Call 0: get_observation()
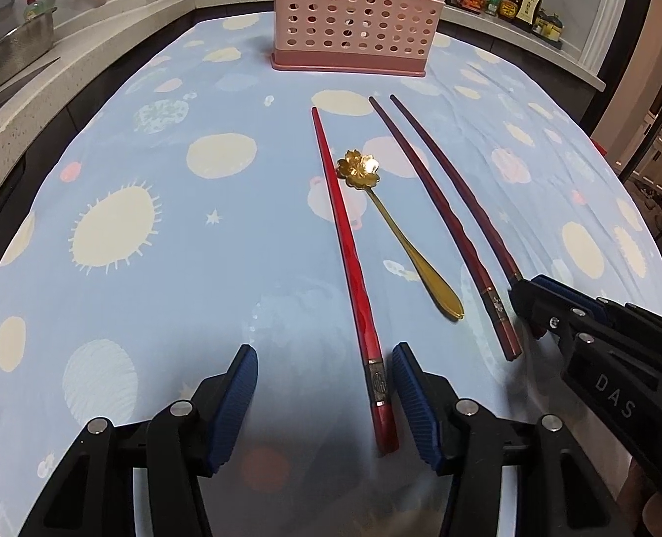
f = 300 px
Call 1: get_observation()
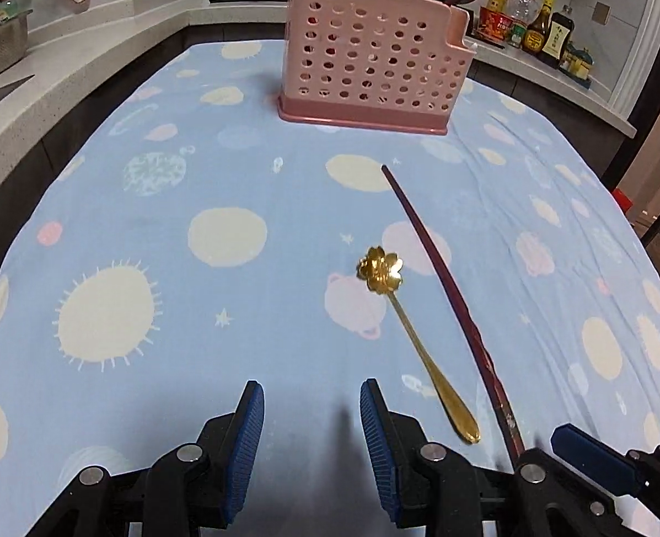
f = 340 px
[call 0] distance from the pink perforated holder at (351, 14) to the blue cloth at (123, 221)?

28.0 centimetres

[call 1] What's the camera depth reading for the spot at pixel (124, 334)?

14.9 centimetres

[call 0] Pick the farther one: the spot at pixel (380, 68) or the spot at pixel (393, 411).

the spot at pixel (380, 68)

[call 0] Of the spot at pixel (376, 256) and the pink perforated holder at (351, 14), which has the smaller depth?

the spot at pixel (376, 256)

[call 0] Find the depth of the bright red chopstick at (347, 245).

15.4 centimetres

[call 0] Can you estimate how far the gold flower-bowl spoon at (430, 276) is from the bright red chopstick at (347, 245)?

4.5 centimetres

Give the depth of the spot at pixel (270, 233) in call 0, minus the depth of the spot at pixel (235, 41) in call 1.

-45.6 centimetres

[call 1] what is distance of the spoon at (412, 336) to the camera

17.5 centimetres

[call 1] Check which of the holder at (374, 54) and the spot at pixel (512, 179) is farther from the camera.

the spot at pixel (512, 179)

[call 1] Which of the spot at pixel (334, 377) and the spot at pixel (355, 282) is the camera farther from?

the spot at pixel (355, 282)

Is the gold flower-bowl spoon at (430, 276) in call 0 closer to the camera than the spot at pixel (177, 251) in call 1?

yep

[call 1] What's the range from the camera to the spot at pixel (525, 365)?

17.4 centimetres

